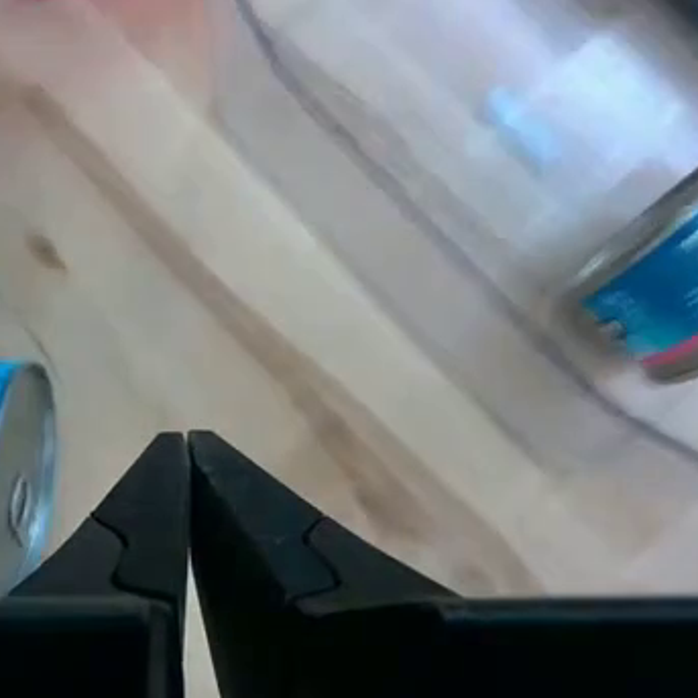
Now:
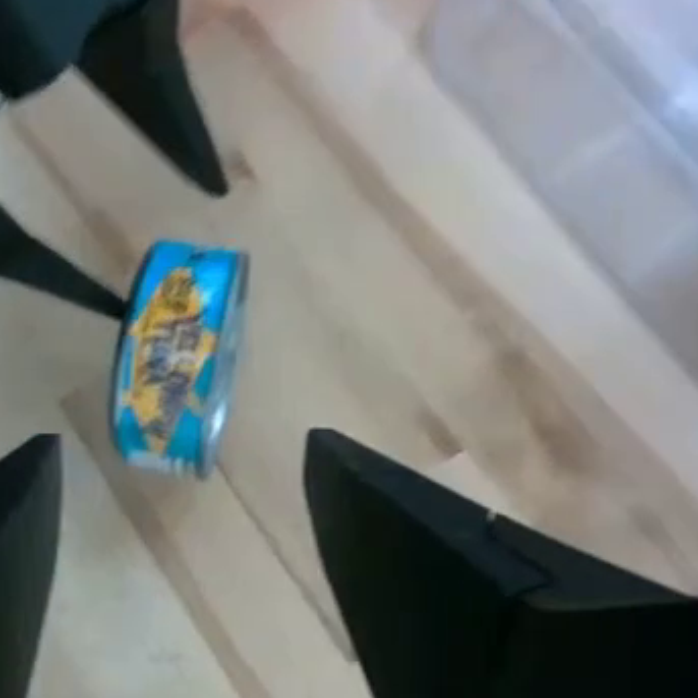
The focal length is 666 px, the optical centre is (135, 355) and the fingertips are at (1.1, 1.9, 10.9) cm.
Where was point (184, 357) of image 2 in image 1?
out of view
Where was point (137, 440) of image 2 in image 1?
out of view
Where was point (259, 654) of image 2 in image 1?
out of view
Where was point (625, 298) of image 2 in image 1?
[432, 355]
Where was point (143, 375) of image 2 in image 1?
out of view
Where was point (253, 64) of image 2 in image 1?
[51, 147]
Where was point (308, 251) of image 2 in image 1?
[122, 336]
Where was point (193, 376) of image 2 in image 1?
out of view
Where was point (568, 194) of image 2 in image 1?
[370, 257]
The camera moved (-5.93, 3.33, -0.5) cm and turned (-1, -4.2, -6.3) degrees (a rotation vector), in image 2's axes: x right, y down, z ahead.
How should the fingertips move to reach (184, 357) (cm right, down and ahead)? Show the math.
Match in image 1: out of view, so can't triangulate
Estimated depth ≈ 20.5 cm
Right of the camera = (x - centre x) * depth / focal length = (184 - 135) * 20.5 / 666 = 1.5 cm
Down from the camera = (y - centre y) * depth / focal length = (357 - 355) * 20.5 / 666 = 0.1 cm
Offset = (right, down, depth) - fingertips = (1.5, 0.1, 20.5) - (1.1, 1.9, 10.9) = (0.4, -1.8, 9.6) cm
Is that point where the fingertips would close? no
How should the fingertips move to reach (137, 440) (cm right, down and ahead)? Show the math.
Match in image 1: out of view, so can't triangulate
Estimated depth ≈ 21.8 cm
Right of the camera = (x - centre x) * depth / focal length = (137 - 135) * 21.8 / 666 = 0.1 cm
Down from the camera = (y - centre y) * depth / focal length = (440 - 355) * 21.8 / 666 = 2.8 cm
Offset = (right, down, depth) - fingertips = (0.1, 2.8, 21.8) - (1.1, 1.9, 10.9) = (-1.0, 0.9, 10.9) cm
Is that point where the fingertips would close? no
